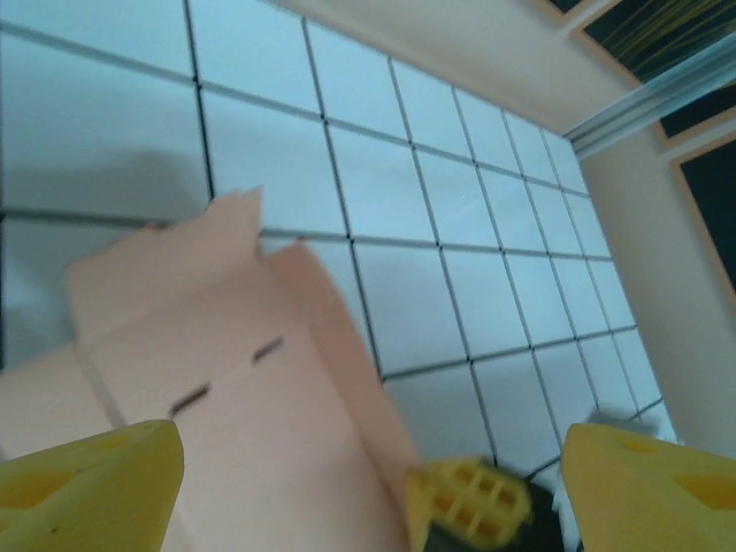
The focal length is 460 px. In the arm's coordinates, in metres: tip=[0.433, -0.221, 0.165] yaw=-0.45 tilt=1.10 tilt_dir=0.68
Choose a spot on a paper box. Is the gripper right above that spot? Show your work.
Paper box: pixel (230, 391)
Where the gripper would land: (145, 479)
Error right in the picture ≈ 0.032 m
Error up in the picture ≈ 0.043 m
Picture right, in the arm's axes = (cos(yaw), sin(yaw)) = (cos(-0.45), sin(-0.45)) = (0.900, -0.435)
Picture up, in the arm's axes = (-sin(yaw), cos(yaw)) = (0.435, 0.900)
Move = error right · picture right + error up · picture up = 0.032 · (0.900, -0.435) + 0.043 · (0.435, 0.900) = (0.048, 0.025) m
Target = tip + move = (0.433, -0.221) + (0.048, 0.025) = (0.481, -0.196) m
Distance to move = √(0.048² + 0.025²) = 0.054 m
Lined up (within 0.02 m)? 0.054 ≥ 0.02, so no
